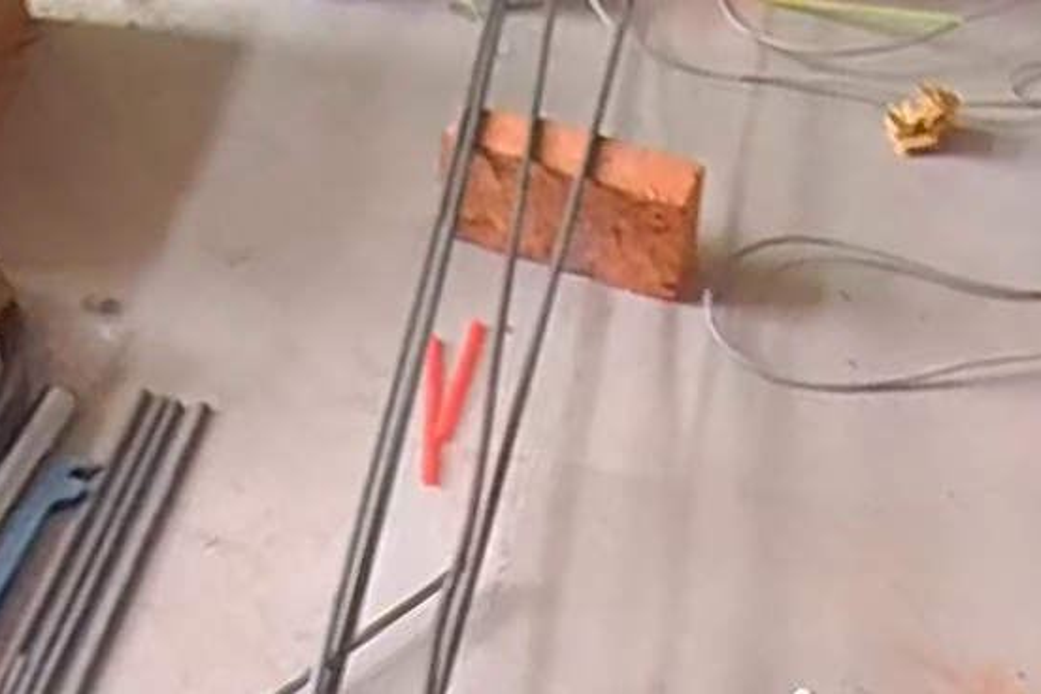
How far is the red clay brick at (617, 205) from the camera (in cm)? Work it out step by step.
Endpoints: (468, 171), (697, 234)
Actual size ≈ 17.2 cm
Apparent size = √((697 − 468)² + (234 − 171)²) = 238 px
Focal length ≈ 1300 px
Distance = focal length × actual size ÷ apparent size = 1300 × 17.2 ÷ 238 = 93.9 cm
